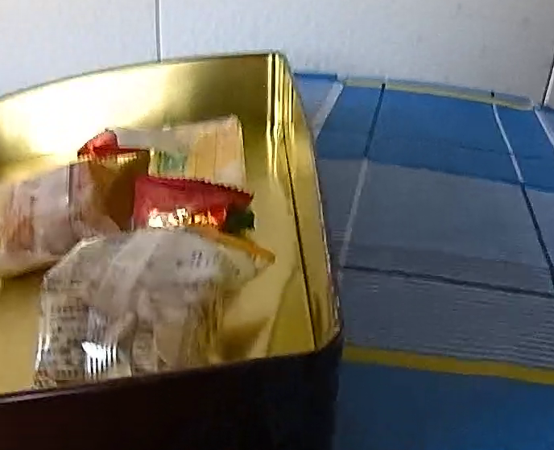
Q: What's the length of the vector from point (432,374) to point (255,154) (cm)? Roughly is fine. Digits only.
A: 19
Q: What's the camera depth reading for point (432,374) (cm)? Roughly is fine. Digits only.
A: 15
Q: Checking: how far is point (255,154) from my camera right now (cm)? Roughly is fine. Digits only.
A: 30
